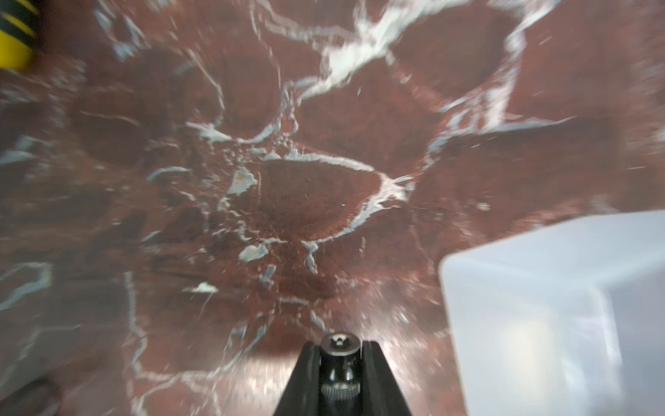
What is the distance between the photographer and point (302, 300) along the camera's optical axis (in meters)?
0.124

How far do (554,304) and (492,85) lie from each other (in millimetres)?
118

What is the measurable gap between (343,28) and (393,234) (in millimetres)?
101

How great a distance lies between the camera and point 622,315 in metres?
0.140

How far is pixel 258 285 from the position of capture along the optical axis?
0.401 feet

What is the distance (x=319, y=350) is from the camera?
0.283ft

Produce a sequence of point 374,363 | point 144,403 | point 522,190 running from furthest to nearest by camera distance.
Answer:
1. point 522,190
2. point 144,403
3. point 374,363

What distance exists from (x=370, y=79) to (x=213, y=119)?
7.9cm

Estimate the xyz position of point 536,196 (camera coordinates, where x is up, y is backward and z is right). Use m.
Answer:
(0.006, -0.138, 0.114)

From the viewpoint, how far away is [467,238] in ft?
0.438

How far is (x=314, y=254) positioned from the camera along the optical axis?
125 mm

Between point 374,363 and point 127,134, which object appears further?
point 127,134

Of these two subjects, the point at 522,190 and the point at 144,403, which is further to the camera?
the point at 522,190

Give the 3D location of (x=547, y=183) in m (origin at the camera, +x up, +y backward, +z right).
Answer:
(0.013, -0.139, 0.121)

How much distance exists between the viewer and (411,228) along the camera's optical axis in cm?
13.0

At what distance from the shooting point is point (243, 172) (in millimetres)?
122

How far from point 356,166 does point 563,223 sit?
4.79 inches

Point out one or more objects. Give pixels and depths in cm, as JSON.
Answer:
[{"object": "table", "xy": [331, 178], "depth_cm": 12.7}, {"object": "dark socket", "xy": [339, 378], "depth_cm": 7.3}, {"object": "storage box", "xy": [566, 296], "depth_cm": 13.8}]
